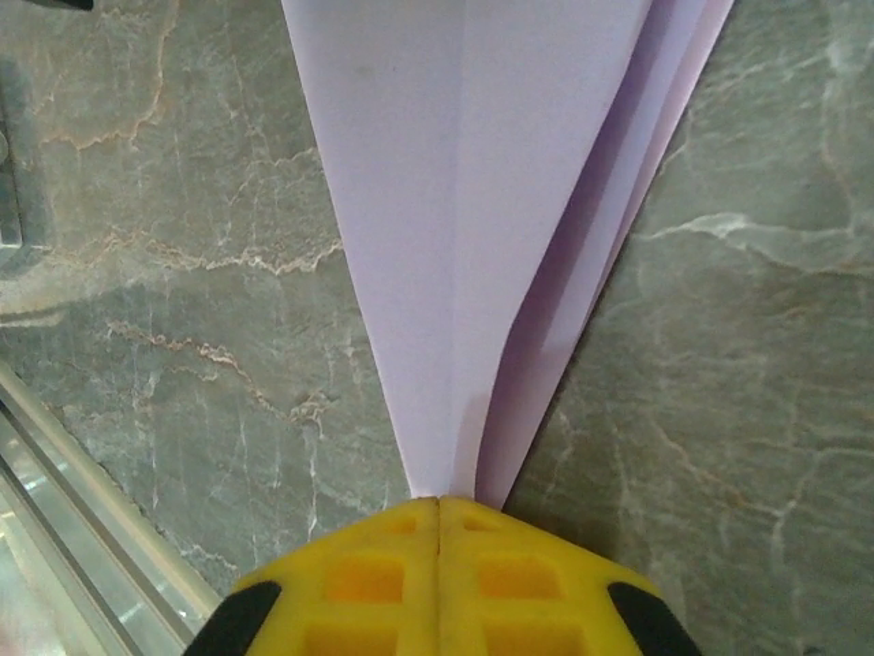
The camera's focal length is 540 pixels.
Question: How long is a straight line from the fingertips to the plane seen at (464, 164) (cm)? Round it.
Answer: 6 centimeters.

